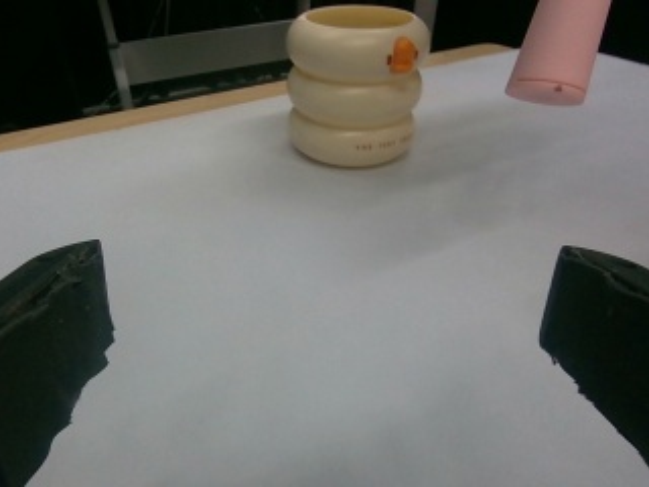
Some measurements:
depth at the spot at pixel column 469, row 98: 469 mm
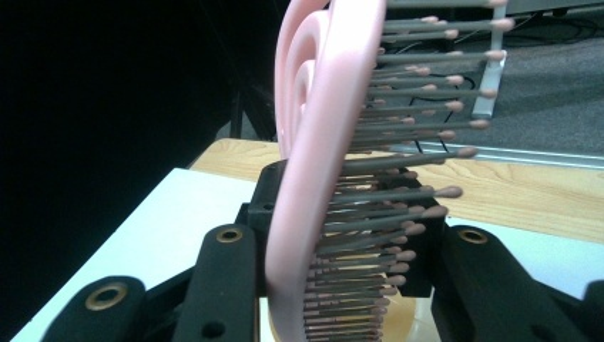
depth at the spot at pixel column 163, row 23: 1129 mm
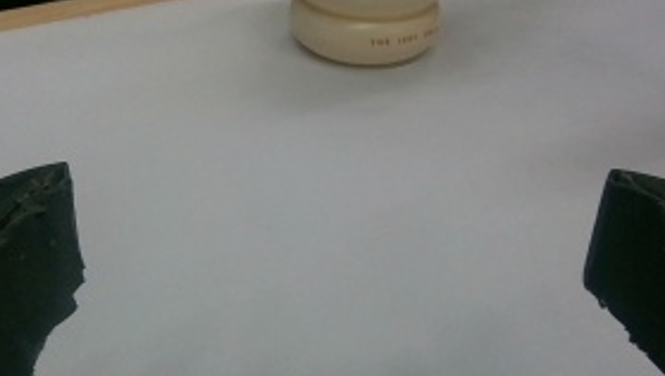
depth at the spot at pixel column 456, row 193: 250 mm
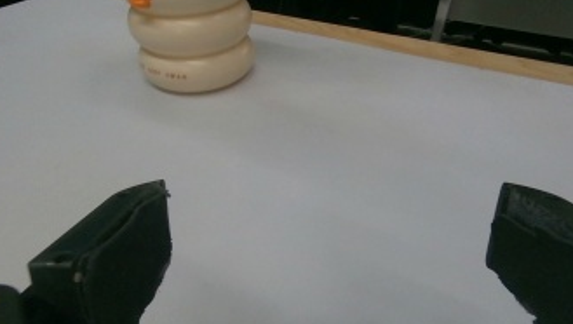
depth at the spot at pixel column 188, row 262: 193 mm
